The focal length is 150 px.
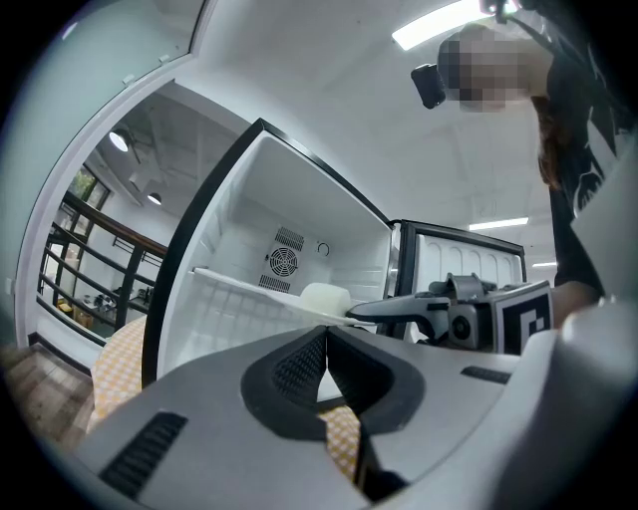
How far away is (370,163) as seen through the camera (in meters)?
2.114

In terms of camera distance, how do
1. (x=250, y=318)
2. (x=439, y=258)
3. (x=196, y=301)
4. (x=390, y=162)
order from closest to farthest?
(x=196, y=301)
(x=439, y=258)
(x=250, y=318)
(x=390, y=162)

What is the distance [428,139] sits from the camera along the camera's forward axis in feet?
5.881

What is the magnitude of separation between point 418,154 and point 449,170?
715 mm

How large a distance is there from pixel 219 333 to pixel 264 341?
0.341 metres

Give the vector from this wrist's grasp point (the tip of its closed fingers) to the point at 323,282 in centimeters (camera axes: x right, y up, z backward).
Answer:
(0.1, -3.9, -38.4)

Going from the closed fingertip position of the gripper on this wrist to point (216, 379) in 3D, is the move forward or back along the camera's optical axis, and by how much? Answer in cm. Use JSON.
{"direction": "back", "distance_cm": 6.7}

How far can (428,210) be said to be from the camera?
9.817 feet

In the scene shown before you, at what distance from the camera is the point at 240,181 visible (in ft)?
0.718

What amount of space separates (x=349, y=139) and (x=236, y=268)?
235.1cm

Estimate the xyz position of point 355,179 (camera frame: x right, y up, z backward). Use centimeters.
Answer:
(46.5, 100.9, -187.3)

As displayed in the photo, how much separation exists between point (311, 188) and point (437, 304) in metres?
0.297

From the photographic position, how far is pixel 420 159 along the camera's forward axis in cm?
217.1

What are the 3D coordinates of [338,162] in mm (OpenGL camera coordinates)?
(220, 1145, -1695)

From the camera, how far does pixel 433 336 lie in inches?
4.70

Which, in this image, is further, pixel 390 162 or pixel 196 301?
pixel 390 162

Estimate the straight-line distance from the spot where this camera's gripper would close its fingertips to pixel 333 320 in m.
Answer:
0.048

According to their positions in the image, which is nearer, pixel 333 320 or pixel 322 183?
pixel 333 320

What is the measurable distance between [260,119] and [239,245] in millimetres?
283

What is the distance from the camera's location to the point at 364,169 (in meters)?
2.019

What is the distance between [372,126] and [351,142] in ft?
1.916

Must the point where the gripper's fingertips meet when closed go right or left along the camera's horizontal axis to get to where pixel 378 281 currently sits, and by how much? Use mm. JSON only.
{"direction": "right", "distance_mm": 135}

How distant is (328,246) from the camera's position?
0.520 m

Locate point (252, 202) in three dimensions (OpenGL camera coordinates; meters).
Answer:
(-0.187, 0.144, -0.381)

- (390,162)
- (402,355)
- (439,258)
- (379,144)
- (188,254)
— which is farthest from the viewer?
(390,162)

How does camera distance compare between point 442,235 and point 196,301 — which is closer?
point 196,301

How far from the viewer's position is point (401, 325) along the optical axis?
28.0 centimetres
